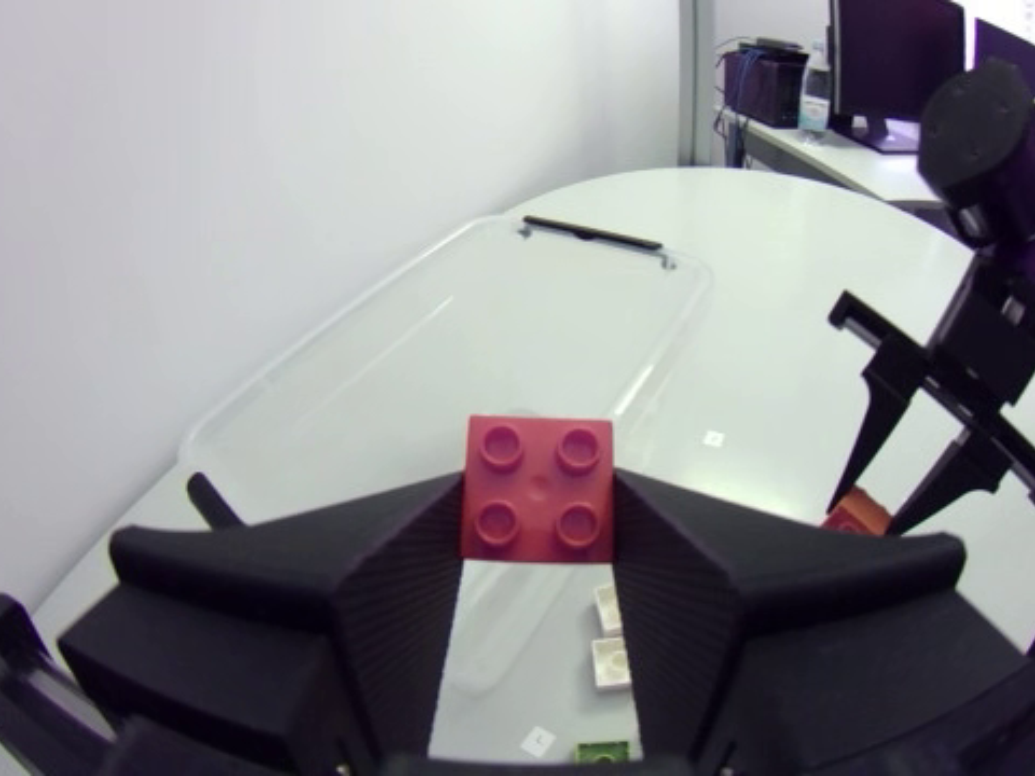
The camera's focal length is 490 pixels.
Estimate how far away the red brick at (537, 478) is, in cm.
9.5
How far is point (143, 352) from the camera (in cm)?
38.3
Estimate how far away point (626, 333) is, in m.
0.351
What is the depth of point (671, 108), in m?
1.318
